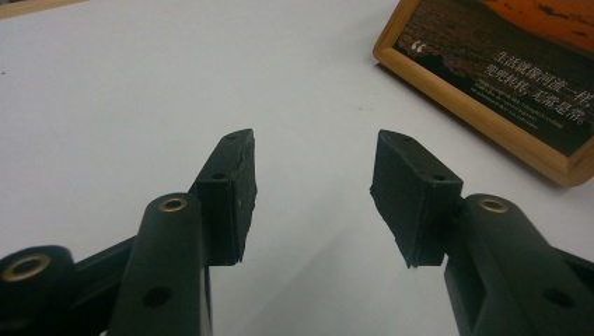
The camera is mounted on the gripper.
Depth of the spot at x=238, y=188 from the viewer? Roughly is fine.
3 inches.
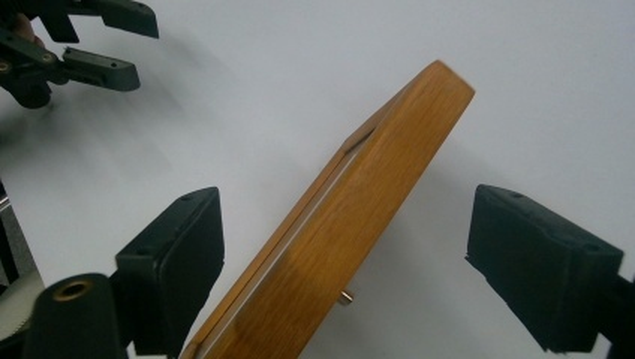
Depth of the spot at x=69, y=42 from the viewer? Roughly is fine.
10 inches.
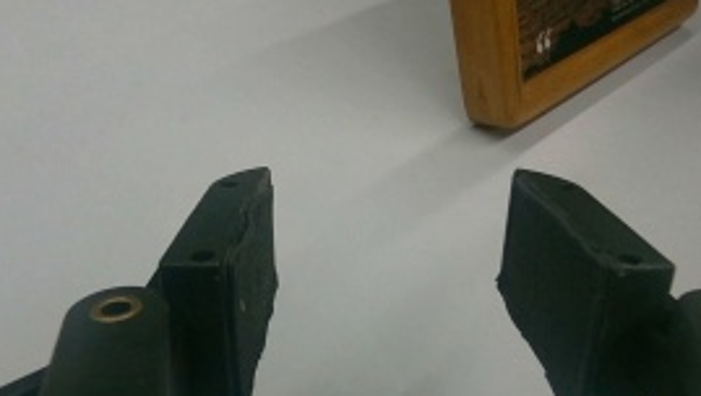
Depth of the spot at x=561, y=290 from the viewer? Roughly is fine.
3 inches.
